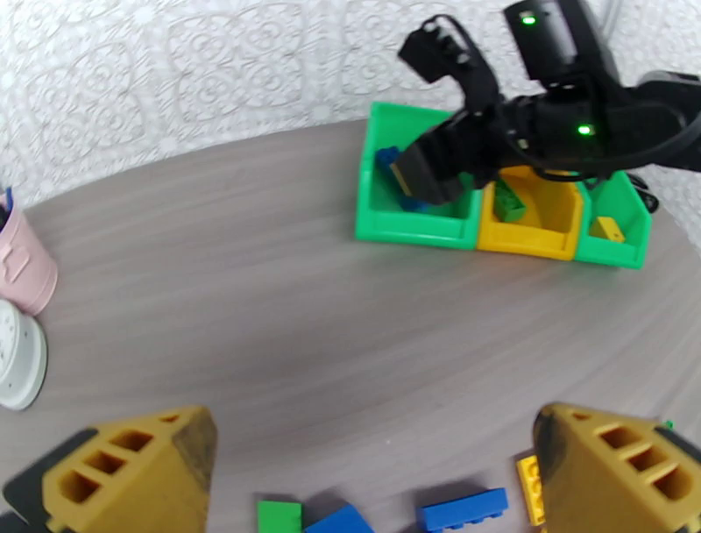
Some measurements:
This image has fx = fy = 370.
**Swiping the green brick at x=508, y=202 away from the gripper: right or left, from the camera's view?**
Right

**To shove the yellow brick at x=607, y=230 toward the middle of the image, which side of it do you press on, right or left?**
Right

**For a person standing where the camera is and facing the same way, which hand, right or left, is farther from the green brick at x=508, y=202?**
Left

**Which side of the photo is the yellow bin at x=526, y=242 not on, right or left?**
Left

